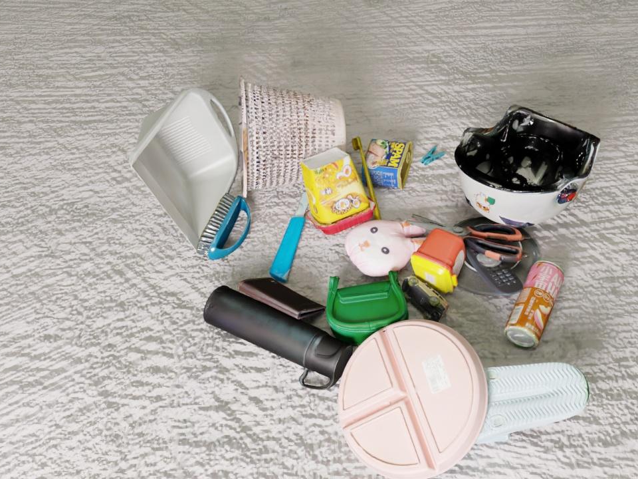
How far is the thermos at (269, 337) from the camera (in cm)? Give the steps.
Opposite edges: (207, 299), (342, 373)
Physical size across the view ~ 24.3 cm
Size in pixels = sqrt((342 - 207)**2 + (373 - 299)**2) = 154 px
Focal length ~ 610 px
Depth = focal length * physical size / size in pixels = 610 * 24.3 / 154 = 96.3 cm
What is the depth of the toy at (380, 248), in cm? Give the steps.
Opposite edges: (345, 239), (424, 239)
Physical size across the view ~ 14.0 cm
Size in pixels = 424 - 345 = 79 px
Depth = focal length * physical size / size in pixels = 610 * 14.0 / 79 = 108.1 cm
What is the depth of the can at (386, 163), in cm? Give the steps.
Opposite edges: (390, 140), (390, 187)
Physical size across the view ~ 9.4 cm
Size in pixels = 187 - 140 = 47 px
Depth = focal length * physical size / size in pixels = 610 * 9.4 / 47 = 122.0 cm
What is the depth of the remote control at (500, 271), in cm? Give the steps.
Opposite edges: (465, 264), (522, 286)
Physical size across the view ~ 10.3 cm
Size in pixels = sqrt((522 - 465)**2 + (286 - 264)**2) = 61 px
Depth = focal length * physical size / size in pixels = 610 * 10.3 / 61 = 103.0 cm
